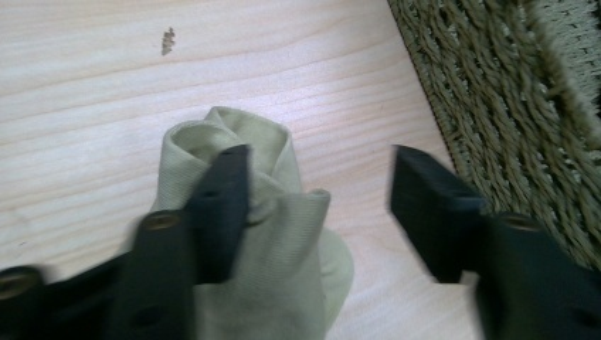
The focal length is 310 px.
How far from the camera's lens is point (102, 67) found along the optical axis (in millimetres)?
149

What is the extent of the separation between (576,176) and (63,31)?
0.236 metres

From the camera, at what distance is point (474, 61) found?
0.148 meters

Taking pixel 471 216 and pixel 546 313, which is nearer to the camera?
pixel 546 313

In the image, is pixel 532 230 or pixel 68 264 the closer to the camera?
pixel 532 230

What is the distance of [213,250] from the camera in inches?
2.95

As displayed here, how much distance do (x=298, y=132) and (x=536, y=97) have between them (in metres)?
0.106

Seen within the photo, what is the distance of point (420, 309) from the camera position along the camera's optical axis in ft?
0.524

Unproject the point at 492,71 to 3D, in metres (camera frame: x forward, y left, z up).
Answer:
(0.141, -0.088, 0.046)

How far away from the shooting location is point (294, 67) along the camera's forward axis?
6.71 inches

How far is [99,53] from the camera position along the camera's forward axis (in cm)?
15.0

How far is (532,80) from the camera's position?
12.6 cm

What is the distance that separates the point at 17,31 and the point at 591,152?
0.820 ft

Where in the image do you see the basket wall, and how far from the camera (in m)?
(510, 92), 0.136 m

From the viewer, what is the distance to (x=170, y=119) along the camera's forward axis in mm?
151

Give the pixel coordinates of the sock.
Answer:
[262,233]

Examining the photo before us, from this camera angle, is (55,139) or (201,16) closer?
(55,139)

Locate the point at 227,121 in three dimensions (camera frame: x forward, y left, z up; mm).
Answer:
(149, 35, 24)

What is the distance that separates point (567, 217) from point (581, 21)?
0.180 meters
